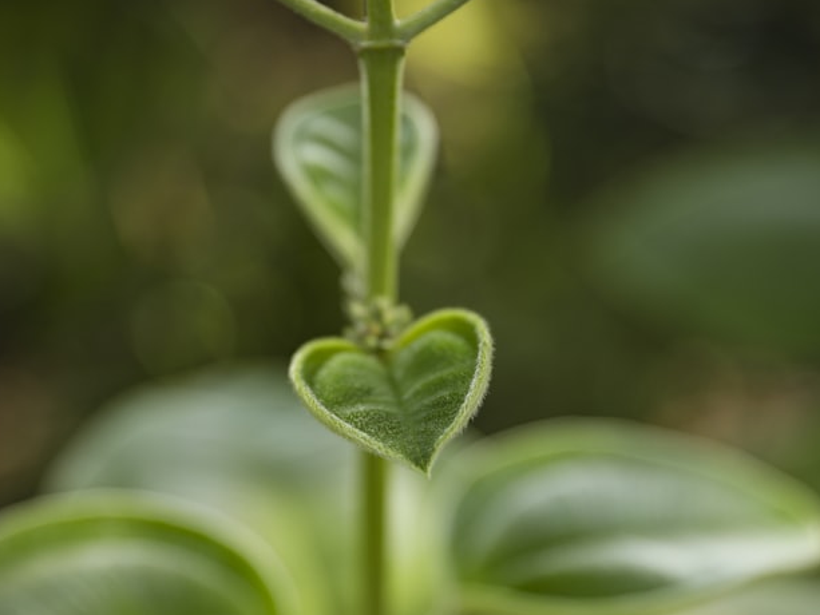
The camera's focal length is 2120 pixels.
| camera-to-light green stem segment located at 380,163 distance | 232 millimetres |
| the unfurling leaf located at 401,387 distance to camera | 227 millimetres |
| nearer the camera, pixel 664,494 or pixel 377,71 | Pixel 377,71 |
| pixel 67,582 camera range | 278 millimetres |
| depth reading for pixel 479,507 | 306 millimetres |
| 3D distance between the unfurling leaf located at 401,387 and the light green stem segment located at 380,163 | 25 millimetres |
